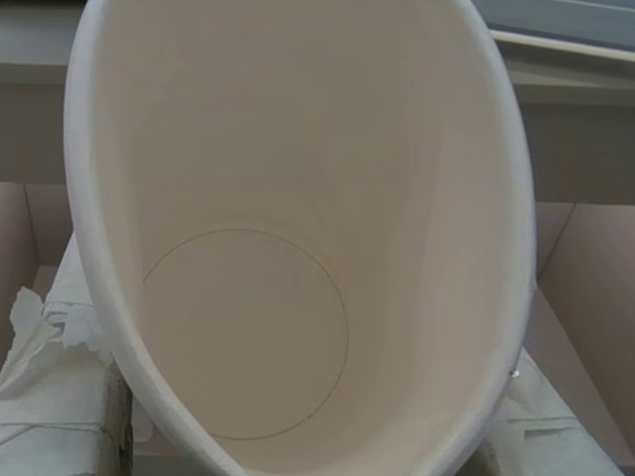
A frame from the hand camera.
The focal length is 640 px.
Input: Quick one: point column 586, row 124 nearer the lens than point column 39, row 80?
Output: nope
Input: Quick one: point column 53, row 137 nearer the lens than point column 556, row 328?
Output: yep
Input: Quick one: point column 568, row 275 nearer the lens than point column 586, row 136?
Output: nope
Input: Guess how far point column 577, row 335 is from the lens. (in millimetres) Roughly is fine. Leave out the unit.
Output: 1007
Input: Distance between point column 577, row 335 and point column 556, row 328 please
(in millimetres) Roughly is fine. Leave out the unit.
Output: 39
